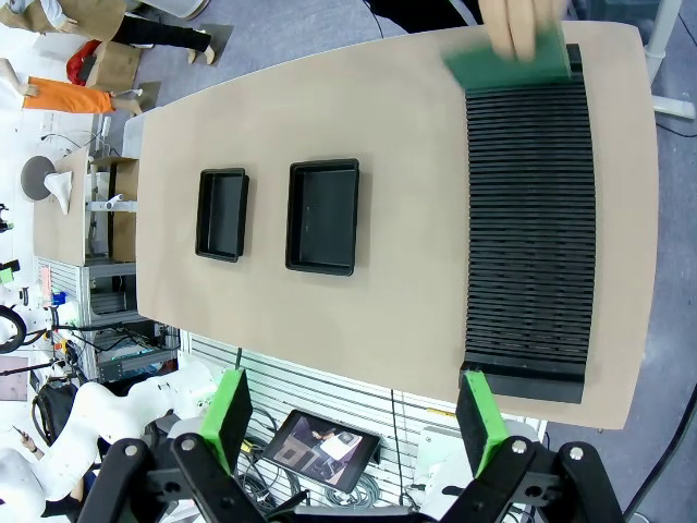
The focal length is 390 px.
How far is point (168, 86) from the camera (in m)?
2.34
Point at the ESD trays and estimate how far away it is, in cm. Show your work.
Location: (322, 216)
Endpoints: (319, 273), (325, 161)
Size in the image = √((325 - 319)² + (273 - 161)²) = 112 px
Physical size ≈ 19.1 cm
Distance from the camera = focal length × physical size / size in the image = 390 × 19.1 / 112 = 66.5 cm
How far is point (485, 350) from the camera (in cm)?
52.5
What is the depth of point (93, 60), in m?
2.40
